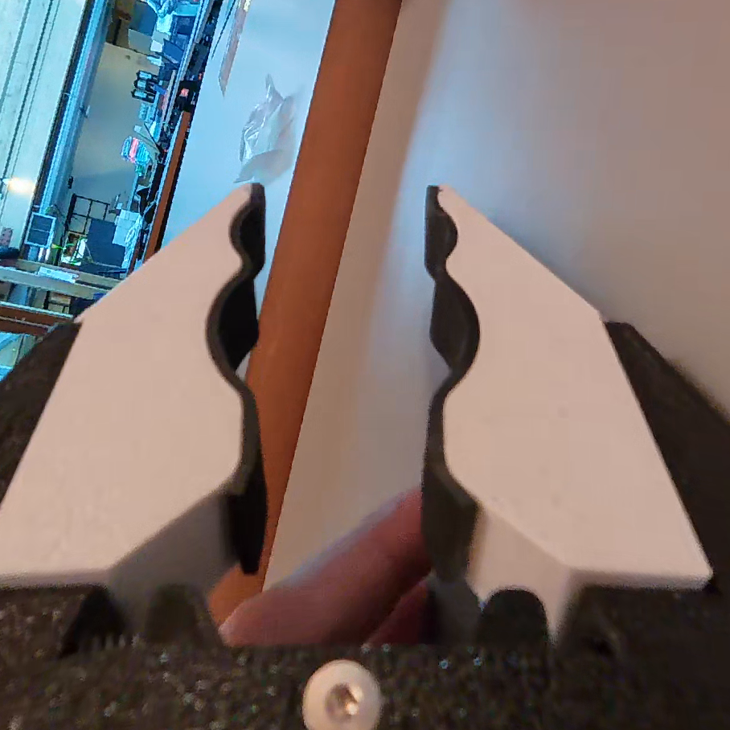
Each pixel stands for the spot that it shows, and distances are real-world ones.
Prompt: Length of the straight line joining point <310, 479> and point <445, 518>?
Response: Around 165 millimeters, point to point.

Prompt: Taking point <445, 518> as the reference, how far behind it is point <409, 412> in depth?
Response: Looks like 99 millimeters.

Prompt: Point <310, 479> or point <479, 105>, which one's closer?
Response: Point <479, 105>.

